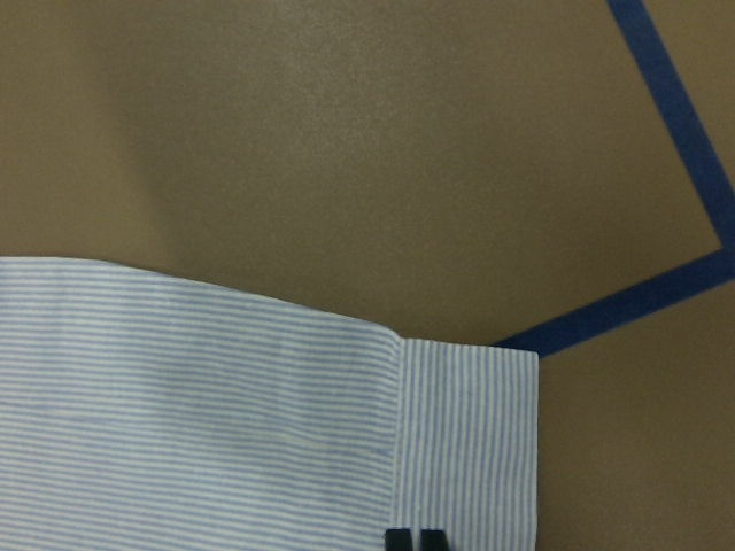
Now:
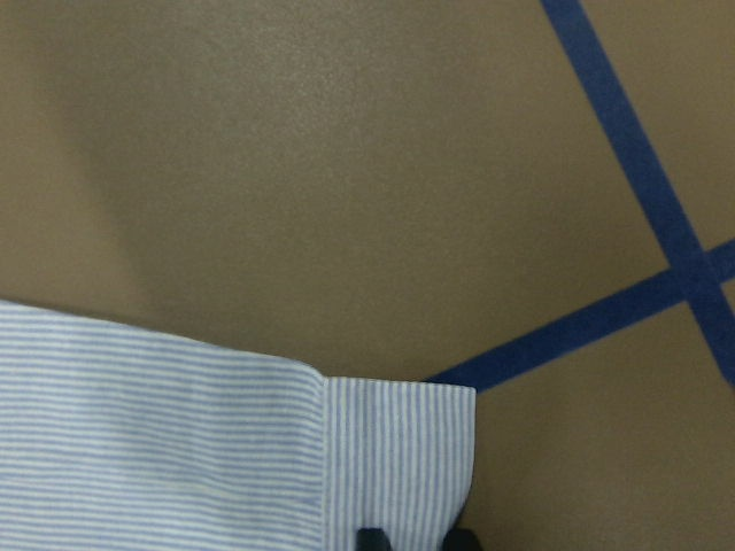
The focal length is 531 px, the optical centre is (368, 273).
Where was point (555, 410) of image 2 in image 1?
[611, 376]
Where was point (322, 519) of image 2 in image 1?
[393, 469]
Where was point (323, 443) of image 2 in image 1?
[397, 398]
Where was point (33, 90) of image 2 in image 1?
[140, 74]
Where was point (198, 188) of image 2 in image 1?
[287, 166]
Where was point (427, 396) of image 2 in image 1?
[495, 359]
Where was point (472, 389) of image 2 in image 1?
[536, 354]
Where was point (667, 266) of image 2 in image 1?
[721, 247]
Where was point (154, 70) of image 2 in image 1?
[250, 59]
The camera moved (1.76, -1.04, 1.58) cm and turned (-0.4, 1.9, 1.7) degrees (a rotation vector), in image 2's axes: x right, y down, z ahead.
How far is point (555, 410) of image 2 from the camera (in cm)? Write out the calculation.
In image 1: (611, 376)
Lens distortion: small
With the camera's turn undone = (611, 376) rotated by (0.4, -1.9, -1.7) degrees = (593, 364)
Parallax in y = 364 − 410 = -46 px
Pixels from centre = 364 − 273 = 91 px
Depth = (focal length × move down − pixels from centre × move ahead) ÷ parallax = (531 × (-1.04) − 91 × 1.58) ÷ (-46) = (-552.24 − 143.78) ÷ (-46) = -696.02 ÷ (-46) = 15.1 cm
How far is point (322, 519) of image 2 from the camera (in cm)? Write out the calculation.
In image 1: (393, 469)
Lens distortion: small
With the camera's turn undone = (393, 469) rotated by (0.4, -1.9, -1.7) degrees = (381, 464)
Parallax in x = 381 − 322 = 59 px
Pixels from centre = 381 − 368 = 13 px
Depth = (focal length × move right − pixels from centre × move ahead) ÷ parallax = (531 × 1.76 − 13 × 1.58) ÷ 59 = (934.56 − 20.54) ÷ 59 = 914.02 ÷ 59 = 15.5 cm
